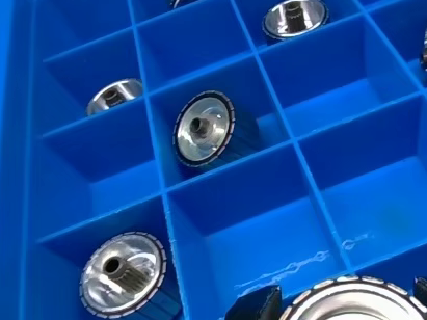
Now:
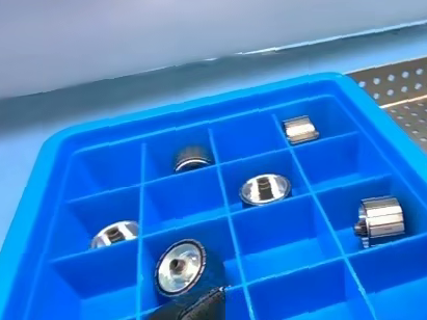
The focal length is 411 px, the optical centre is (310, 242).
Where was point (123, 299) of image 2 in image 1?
[140, 175]
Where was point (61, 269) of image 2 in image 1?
[56, 147]
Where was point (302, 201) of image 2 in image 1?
[351, 25]
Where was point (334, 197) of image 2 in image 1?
[394, 16]
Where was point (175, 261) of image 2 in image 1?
[195, 121]
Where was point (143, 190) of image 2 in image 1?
[138, 35]
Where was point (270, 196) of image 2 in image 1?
[303, 27]
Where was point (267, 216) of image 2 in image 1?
[307, 51]
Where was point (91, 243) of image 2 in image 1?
[87, 111]
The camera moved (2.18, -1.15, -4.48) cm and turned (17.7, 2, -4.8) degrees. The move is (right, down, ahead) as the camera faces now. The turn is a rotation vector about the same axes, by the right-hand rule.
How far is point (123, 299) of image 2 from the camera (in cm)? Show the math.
Match in image 1: (140, 175)
Lens distortion: small
Corrected for the turn = (140, 175) rotated by (-17.7, -2, 4.8) degrees = (125, 288)
Disparity in y = 288 − 299 = -11 px
Pixels from centre = 288 − 242 = 46 px
Depth = (focal length × move down − pixels from centre × move ahead) / disparity = (411 × (-1.15) − 46 × (-4.48)) / (-11) = (-472.65 − (-206.08)) / (-11) = -266.57 / (-11) = 24.2 cm
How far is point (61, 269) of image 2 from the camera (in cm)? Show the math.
Match in image 1: (56, 147)
Lens distortion: too large to triangulate
Depth ≈ 23.0 cm
